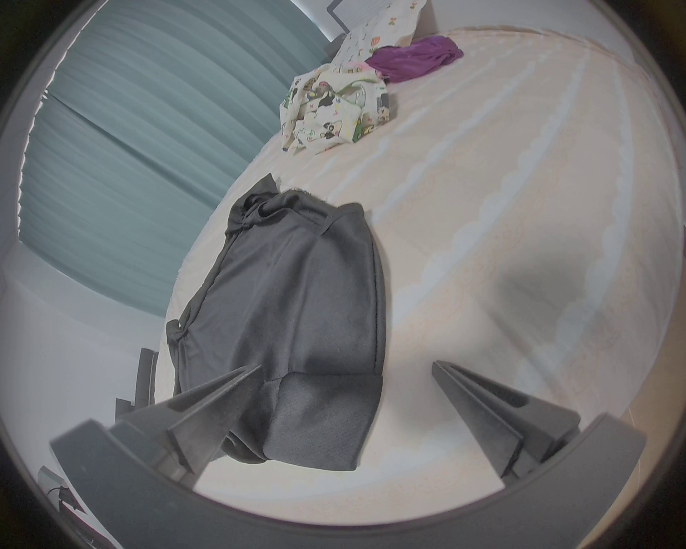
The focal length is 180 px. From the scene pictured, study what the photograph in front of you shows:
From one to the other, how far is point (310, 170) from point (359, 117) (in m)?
0.119

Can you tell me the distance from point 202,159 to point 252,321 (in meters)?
1.615

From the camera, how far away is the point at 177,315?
0.576 meters

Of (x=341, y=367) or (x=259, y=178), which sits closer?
(x=341, y=367)

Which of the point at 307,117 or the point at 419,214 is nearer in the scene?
the point at 419,214

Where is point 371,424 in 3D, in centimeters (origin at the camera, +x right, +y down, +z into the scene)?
(1.7, 8.7, 8.9)

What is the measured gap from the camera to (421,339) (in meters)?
0.098

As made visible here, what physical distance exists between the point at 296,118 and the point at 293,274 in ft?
1.212

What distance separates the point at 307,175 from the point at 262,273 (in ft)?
0.586

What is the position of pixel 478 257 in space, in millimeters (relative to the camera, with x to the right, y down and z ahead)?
(80, -10, 94)

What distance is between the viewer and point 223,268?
13.84 inches

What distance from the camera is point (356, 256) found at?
0.457ft

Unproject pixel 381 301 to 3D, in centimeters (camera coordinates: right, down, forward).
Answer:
(2.5, 1.7, 11.8)

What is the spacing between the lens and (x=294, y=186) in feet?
0.966

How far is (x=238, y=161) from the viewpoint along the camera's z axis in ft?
3.940

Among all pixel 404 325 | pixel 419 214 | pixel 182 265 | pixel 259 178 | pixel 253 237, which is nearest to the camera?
pixel 404 325

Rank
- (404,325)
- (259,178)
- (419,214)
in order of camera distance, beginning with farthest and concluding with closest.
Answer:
(259,178) → (419,214) → (404,325)

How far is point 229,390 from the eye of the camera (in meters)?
0.063

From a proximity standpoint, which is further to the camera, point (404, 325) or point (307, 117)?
point (307, 117)

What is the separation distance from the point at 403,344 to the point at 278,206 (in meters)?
0.233

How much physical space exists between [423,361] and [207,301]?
0.425 metres

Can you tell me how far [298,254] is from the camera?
0.194 meters

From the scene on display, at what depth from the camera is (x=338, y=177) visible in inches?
8.71
